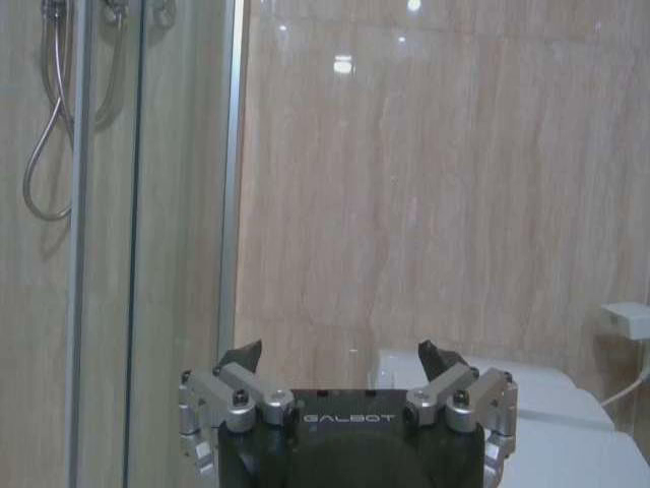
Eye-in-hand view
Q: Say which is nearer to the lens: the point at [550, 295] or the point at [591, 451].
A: the point at [591, 451]
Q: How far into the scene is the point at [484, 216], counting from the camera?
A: 84.5 centimeters
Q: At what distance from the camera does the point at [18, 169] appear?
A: 87.8 centimeters
